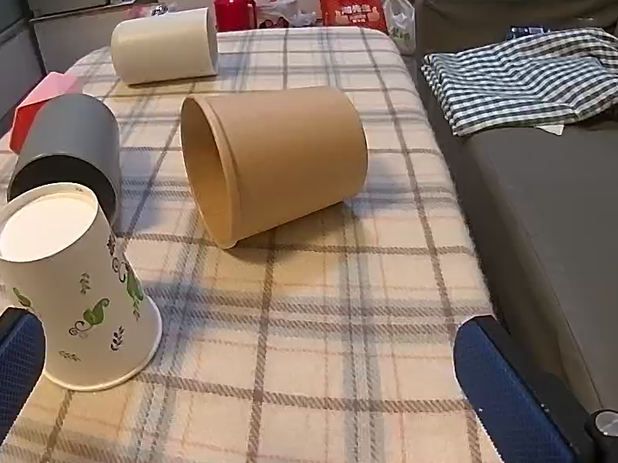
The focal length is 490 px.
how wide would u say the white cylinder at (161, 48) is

Around 6.6 cm.

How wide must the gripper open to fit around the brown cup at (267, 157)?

Around 7.3 cm.

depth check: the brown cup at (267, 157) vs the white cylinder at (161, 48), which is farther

The white cylinder.

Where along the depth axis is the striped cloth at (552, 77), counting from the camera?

Around 78.1 cm.

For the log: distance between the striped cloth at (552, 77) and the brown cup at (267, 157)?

Around 78.0 cm.

